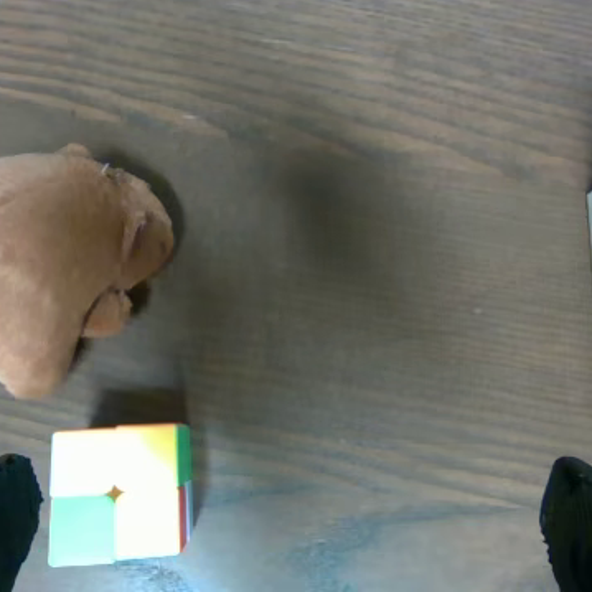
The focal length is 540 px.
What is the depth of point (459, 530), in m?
0.259
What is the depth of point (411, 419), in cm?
27.0
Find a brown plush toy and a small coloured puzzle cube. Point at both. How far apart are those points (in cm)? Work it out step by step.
Brown plush toy: pixel (17, 259), depth: about 19.5 cm
Small coloured puzzle cube: pixel (119, 465), depth: about 20.8 cm
Gap in the image plane: about 8.6 cm
Depth gap = 20.8 - 19.5 = 1.3 cm
Distance = sqrt(gap in the image plane^2 + depth gap^2) = sqrt(8.6^2 + 1.3^2) = 8.7 cm
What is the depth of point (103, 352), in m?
0.269
